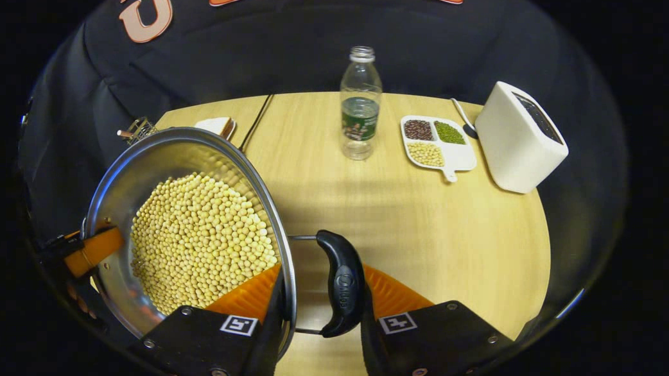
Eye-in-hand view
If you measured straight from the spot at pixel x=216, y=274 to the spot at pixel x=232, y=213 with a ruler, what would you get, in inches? 2.6 in
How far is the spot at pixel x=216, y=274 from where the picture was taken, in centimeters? 14.3 cm
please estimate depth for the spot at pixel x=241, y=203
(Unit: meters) 0.170 m
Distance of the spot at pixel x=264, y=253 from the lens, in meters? 0.151 m
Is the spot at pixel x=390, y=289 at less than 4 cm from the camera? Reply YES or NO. NO
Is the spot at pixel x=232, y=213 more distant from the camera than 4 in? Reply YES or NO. YES
